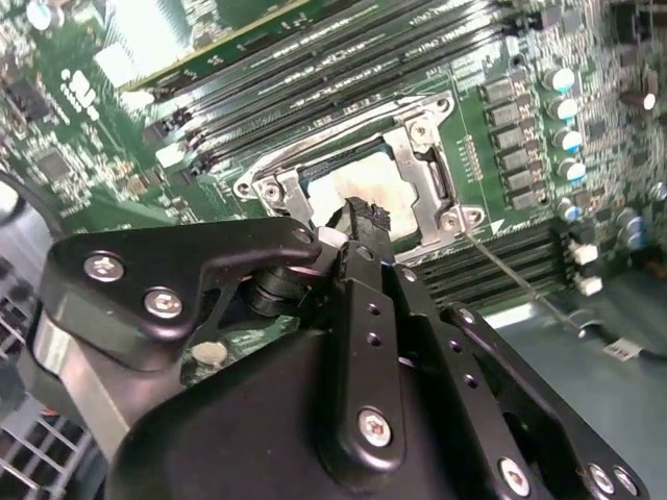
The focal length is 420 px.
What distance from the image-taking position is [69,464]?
0.757ft

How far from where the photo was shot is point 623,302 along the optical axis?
20.0cm

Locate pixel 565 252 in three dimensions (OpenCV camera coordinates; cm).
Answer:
(10.9, 0.2, 19.2)

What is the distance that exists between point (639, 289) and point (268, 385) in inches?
8.27

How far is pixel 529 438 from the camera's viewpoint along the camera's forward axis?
95 millimetres

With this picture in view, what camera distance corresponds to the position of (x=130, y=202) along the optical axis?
0.194 m

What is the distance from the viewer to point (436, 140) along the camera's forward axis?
17.3 centimetres

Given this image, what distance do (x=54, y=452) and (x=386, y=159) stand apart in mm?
237

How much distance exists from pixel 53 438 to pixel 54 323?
0.217 metres

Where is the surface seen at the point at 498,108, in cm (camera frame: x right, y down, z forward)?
(6.7, -5.6, 16.5)

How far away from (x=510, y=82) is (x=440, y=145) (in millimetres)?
35

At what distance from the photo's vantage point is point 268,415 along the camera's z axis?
0.208ft

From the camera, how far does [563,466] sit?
8.2cm

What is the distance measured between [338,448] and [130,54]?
16.7 centimetres

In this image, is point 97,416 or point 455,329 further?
point 455,329

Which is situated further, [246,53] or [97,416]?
[246,53]

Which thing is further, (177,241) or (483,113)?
(483,113)

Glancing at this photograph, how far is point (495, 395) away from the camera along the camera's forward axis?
10.3 centimetres

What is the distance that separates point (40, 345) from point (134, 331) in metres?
0.021

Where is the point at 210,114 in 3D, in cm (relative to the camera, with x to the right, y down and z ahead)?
(-5.0, -5.5, 17.0)

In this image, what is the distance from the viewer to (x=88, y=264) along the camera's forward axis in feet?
0.221

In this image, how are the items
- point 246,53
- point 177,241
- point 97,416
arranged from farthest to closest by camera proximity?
point 246,53, point 177,241, point 97,416

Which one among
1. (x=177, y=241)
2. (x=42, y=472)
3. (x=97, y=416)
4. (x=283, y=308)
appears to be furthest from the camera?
(x=42, y=472)
